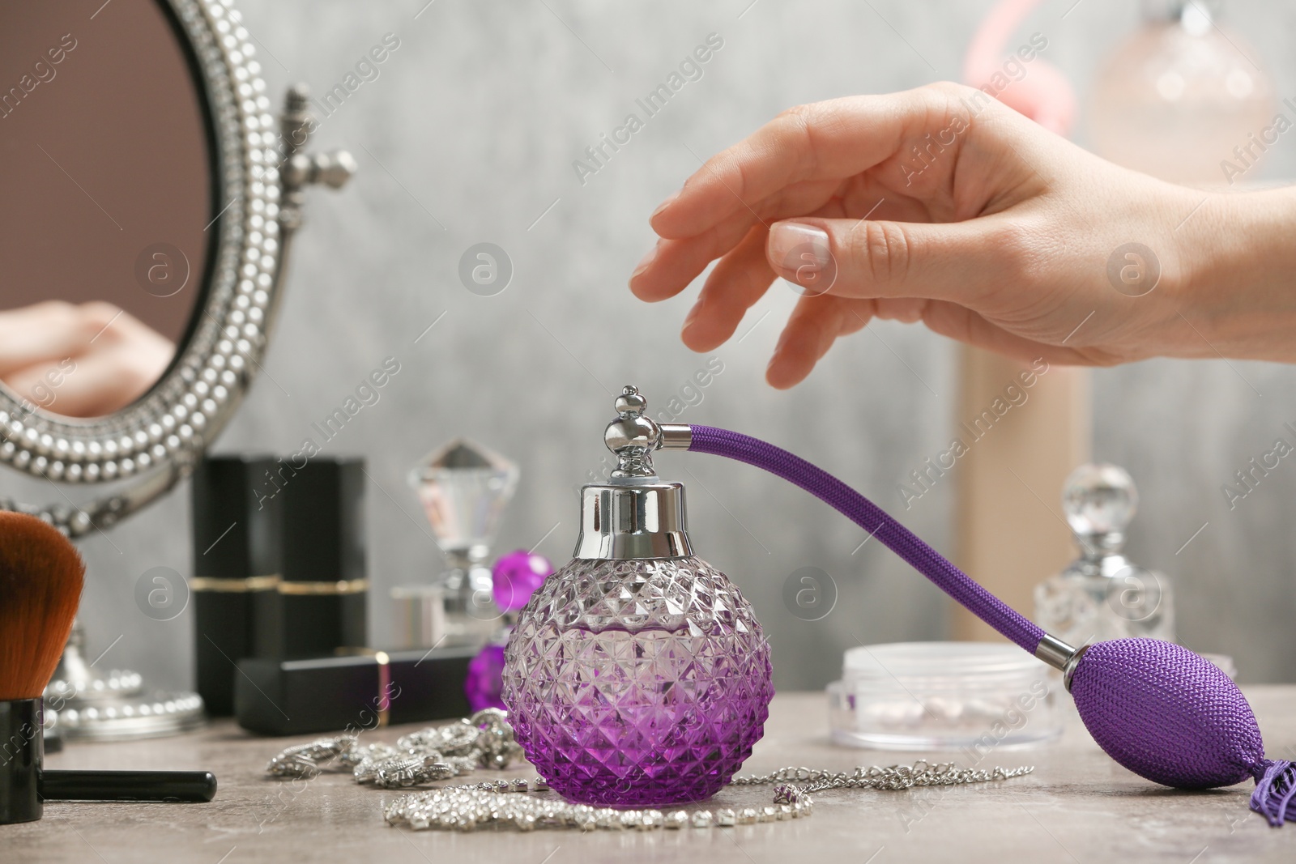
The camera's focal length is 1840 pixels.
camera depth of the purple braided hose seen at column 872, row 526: 49.3 cm
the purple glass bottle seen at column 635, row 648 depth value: 44.1 cm
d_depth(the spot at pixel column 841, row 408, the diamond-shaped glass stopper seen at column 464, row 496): 22.0 cm
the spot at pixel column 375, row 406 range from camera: 84.9 cm
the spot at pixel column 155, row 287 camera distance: 66.2 cm
